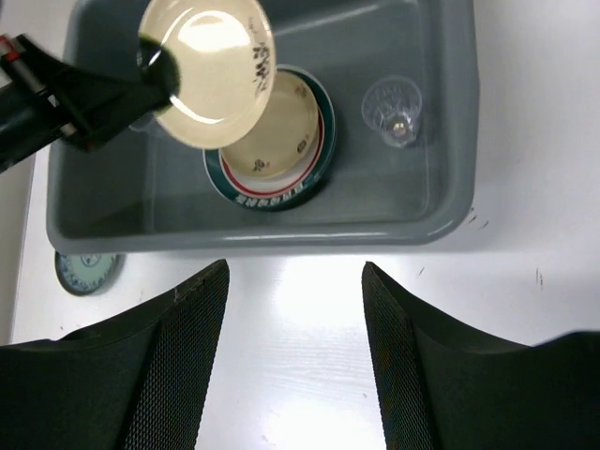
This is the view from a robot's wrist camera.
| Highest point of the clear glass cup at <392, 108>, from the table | 7 cm |
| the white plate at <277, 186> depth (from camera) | 49 cm |
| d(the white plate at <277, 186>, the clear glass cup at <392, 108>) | 17 cm |
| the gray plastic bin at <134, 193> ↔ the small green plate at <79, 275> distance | 19 cm |
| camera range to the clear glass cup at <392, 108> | 45 cm |
